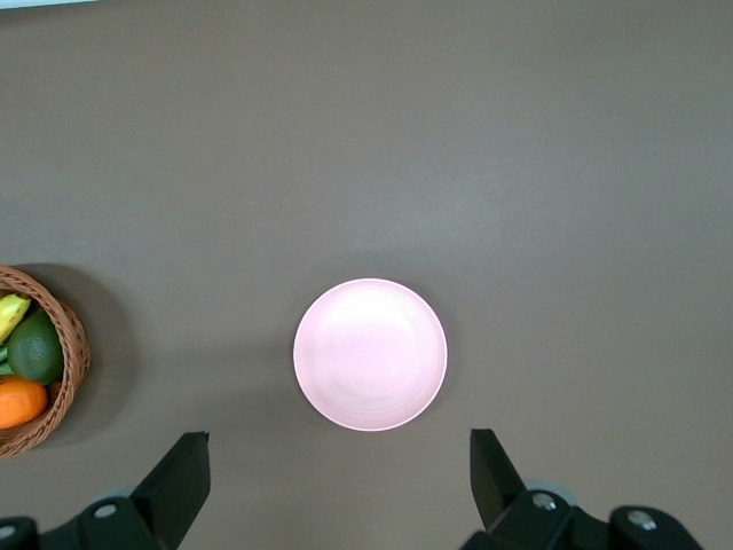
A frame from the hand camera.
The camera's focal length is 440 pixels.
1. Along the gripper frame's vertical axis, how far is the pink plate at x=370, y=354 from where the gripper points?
down: 9.0 centimetres
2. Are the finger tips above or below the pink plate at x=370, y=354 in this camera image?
below
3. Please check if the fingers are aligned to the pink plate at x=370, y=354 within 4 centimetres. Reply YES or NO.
NO
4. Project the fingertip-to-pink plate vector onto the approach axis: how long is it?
41.1 centimetres
